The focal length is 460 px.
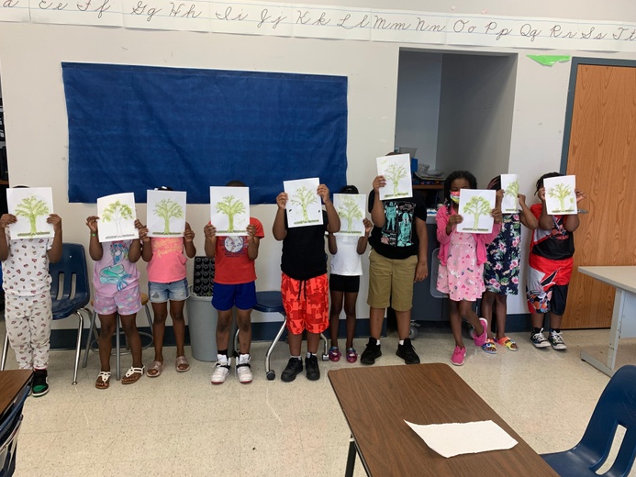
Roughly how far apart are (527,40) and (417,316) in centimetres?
241

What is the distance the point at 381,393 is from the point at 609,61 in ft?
12.3

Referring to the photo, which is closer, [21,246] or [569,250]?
[21,246]

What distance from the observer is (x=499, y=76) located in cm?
394

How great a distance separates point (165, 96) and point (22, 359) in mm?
1975

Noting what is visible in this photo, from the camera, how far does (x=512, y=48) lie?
367 centimetres

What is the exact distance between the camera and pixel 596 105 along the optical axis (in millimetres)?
3797

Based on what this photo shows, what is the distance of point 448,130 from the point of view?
490 centimetres

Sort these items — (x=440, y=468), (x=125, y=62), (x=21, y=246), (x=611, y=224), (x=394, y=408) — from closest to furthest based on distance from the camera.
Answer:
(x=440, y=468) < (x=394, y=408) < (x=21, y=246) < (x=125, y=62) < (x=611, y=224)

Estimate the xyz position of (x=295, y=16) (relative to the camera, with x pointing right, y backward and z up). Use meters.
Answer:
(-0.17, -3.36, 1.63)

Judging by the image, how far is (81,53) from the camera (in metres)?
3.21

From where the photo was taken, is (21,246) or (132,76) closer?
(21,246)

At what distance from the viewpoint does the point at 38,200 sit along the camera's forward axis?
2.68 metres

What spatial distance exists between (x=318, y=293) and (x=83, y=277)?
1.69 meters

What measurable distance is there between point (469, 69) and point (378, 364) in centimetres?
303

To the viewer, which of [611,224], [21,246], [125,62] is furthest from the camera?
[611,224]

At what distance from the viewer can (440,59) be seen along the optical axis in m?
5.03

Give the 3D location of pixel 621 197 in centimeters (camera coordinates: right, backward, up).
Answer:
(262, -392, 35)

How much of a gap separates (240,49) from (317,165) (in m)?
1.01

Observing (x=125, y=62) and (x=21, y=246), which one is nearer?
(x=21, y=246)

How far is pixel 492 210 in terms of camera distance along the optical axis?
123 inches

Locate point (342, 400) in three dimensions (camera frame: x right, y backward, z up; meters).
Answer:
(0.08, -1.41, -0.50)

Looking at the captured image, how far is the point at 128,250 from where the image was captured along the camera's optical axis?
2.91 m
